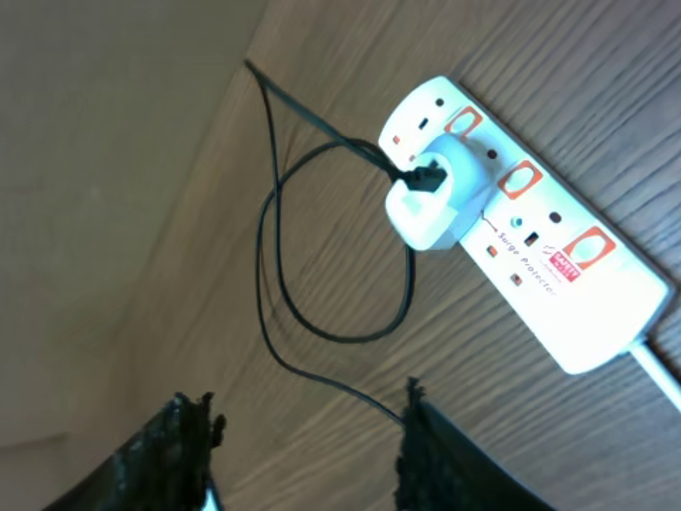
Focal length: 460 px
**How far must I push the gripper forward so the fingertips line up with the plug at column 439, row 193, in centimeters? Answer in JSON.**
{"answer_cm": 18.9}

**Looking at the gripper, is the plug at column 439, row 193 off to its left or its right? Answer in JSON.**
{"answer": "right"}

